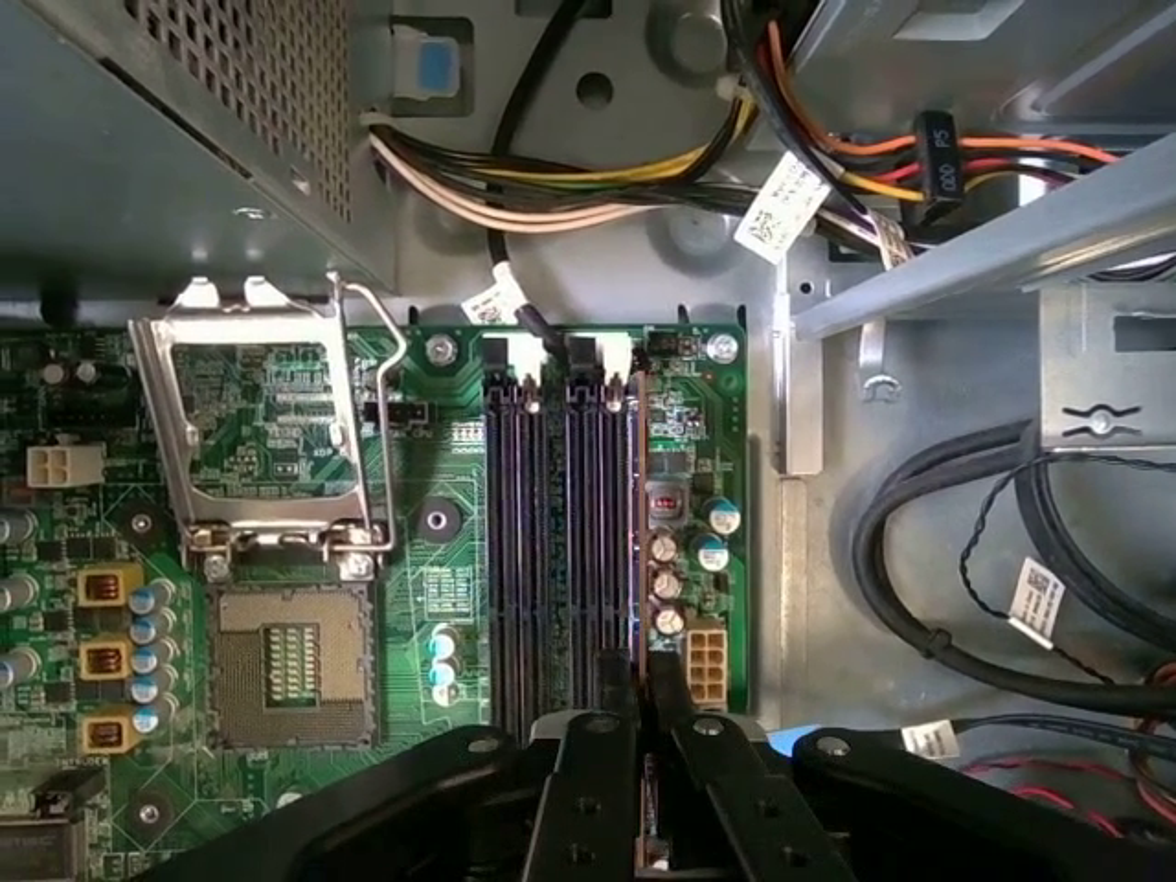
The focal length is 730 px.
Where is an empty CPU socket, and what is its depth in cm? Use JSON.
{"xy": [285, 651], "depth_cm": 18.6}
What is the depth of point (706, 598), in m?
0.190
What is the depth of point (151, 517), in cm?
18.4
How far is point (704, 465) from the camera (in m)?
0.190
